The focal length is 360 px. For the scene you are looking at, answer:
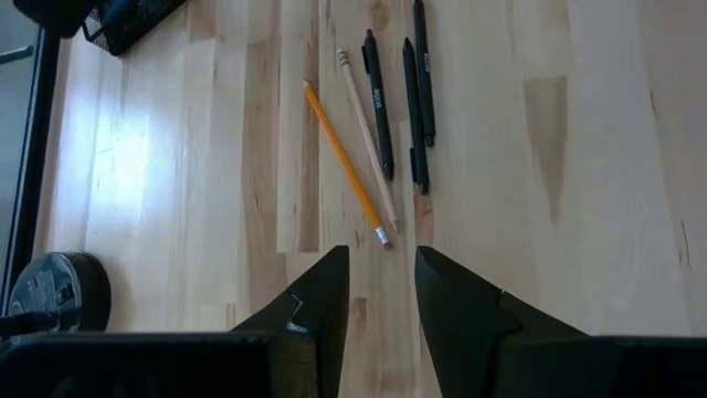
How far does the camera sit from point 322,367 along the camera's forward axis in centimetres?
6.3

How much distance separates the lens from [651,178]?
25.1 centimetres

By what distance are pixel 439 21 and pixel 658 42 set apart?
0.548 ft

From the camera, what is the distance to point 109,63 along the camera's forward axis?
1.536ft

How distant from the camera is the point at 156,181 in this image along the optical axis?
0.408 m

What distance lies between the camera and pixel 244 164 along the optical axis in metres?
0.370

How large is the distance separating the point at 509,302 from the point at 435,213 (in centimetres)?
23.0

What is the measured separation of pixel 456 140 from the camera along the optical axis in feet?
0.987

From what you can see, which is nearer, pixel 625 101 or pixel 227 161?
pixel 625 101

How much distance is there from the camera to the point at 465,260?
284mm

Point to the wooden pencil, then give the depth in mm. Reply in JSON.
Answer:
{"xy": [367, 137], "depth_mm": 325}

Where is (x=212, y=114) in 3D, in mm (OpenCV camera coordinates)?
(-159, -97, 395)

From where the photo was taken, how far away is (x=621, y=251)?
25.0 centimetres

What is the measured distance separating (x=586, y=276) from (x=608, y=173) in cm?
7.8

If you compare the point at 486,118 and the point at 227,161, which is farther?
the point at 227,161

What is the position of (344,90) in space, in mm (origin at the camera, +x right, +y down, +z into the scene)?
(-11, -108, 345)

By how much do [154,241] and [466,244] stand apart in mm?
332

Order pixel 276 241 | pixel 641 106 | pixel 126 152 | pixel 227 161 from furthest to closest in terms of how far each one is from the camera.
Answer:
pixel 126 152 → pixel 227 161 → pixel 276 241 → pixel 641 106
